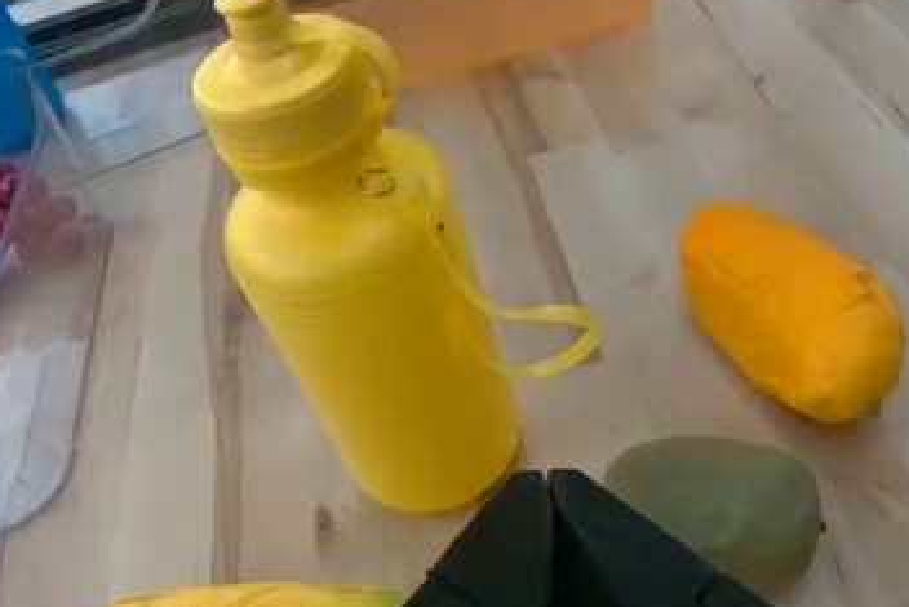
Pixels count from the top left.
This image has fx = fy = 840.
Operator: To widen the gap between the yellow bottle at (347, 246) and the green fruit at (726, 492) by nudging only the green fruit at (726, 492), which side of the green fruit at (726, 492) do you touch, right or left, in the camera's view?
Robot: Left
Operator: Along the image's horizontal, which way should someone push the green fruit at (726, 492) to move it toward the yellow bottle at (347, 246), right or left?
Robot: Left
